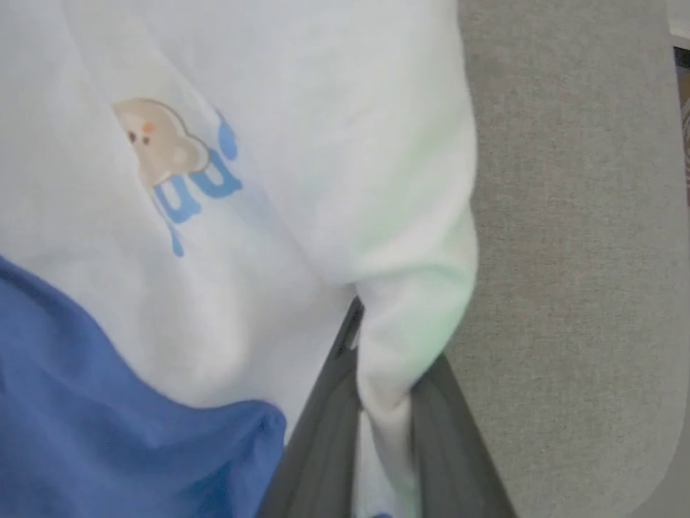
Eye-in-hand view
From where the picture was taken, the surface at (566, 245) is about 16.0 centimeters away.
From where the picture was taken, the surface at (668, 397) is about 16.2 centimeters away.
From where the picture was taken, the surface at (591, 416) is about 15.3 centimeters away.
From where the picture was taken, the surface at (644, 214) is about 17.0 centimeters away.
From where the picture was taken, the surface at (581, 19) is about 17.7 centimeters away.
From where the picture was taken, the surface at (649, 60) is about 18.4 centimeters away.
